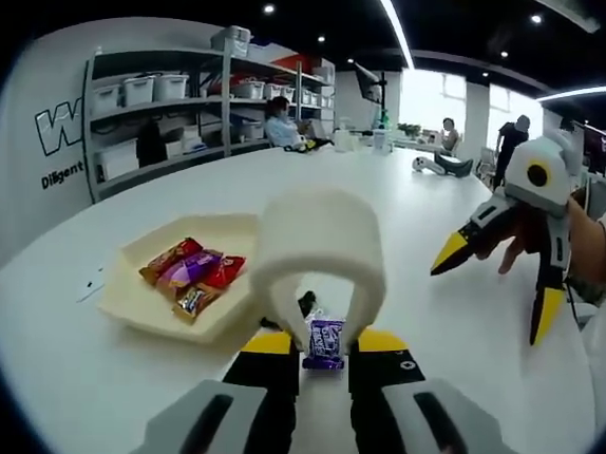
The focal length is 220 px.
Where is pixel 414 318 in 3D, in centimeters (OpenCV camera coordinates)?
(9.7, 8.1, 16.7)

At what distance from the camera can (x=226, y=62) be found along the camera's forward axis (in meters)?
1.79

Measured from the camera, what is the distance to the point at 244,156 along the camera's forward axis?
1.06 metres

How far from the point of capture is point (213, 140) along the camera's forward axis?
8.469ft

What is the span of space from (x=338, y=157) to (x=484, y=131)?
209.59 inches

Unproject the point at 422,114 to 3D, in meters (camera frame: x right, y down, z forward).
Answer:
(2.822, -2.755, 4.319)

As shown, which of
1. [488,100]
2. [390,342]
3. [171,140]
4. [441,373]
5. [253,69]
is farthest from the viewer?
[488,100]

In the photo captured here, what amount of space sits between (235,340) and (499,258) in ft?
1.16

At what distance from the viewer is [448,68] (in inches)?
132.97

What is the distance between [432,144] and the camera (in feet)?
9.44

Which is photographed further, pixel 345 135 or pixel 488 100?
pixel 488 100

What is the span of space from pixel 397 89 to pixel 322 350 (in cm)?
596.0

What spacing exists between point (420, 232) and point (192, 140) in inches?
96.78

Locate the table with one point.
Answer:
(106, 370)

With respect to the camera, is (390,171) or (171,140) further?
(171,140)

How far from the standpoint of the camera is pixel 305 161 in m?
0.86

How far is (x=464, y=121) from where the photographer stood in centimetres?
386.7

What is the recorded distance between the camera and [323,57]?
3.99m
